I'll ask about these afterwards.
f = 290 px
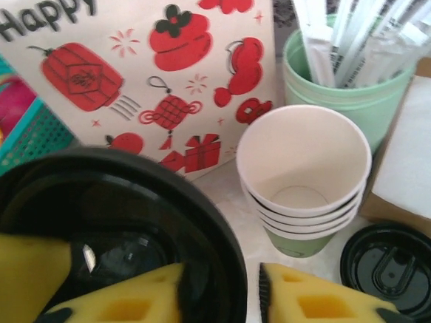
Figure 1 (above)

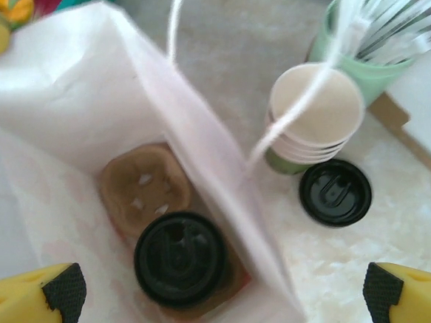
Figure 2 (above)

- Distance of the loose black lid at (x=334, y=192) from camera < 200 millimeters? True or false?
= False
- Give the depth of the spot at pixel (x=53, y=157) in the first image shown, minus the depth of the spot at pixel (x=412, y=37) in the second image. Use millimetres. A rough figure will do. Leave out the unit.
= -151
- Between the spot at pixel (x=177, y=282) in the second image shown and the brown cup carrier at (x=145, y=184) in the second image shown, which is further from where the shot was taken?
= brown cup carrier at (x=145, y=184) in the second image shown
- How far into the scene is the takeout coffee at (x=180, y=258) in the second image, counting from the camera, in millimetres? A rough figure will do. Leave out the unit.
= 259
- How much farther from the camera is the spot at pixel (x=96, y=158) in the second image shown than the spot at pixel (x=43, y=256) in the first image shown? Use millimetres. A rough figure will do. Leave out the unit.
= 242
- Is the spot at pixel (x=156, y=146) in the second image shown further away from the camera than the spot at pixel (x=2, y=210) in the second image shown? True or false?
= True
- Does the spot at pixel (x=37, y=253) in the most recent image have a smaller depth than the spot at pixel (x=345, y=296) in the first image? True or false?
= False
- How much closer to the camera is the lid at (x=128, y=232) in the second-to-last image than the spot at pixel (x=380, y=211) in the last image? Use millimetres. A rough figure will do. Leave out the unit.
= 284
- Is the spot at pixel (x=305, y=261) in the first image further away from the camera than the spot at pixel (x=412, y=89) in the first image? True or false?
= False
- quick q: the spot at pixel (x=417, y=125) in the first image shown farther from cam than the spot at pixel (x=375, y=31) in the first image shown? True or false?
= True
